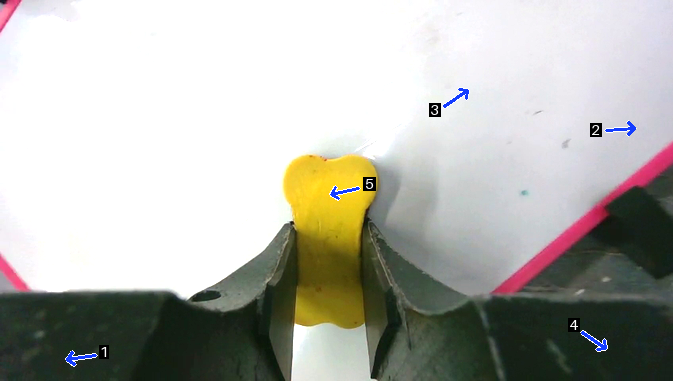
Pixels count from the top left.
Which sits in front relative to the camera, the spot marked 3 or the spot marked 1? spot marked 1
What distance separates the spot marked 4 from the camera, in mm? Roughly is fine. 31
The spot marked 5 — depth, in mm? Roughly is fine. 137
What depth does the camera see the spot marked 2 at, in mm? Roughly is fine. 130
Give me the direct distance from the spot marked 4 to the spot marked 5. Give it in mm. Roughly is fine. 110
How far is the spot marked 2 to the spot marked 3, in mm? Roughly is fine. 63
